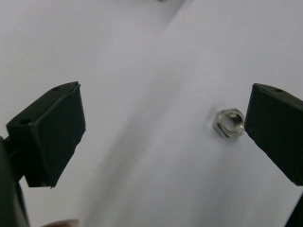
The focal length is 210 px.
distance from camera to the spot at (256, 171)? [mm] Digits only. 160
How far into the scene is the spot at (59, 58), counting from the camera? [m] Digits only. 0.166
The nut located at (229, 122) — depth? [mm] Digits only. 158
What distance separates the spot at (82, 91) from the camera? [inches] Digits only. 6.4
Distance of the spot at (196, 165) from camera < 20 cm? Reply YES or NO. YES.
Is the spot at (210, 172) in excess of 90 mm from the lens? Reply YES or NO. YES.
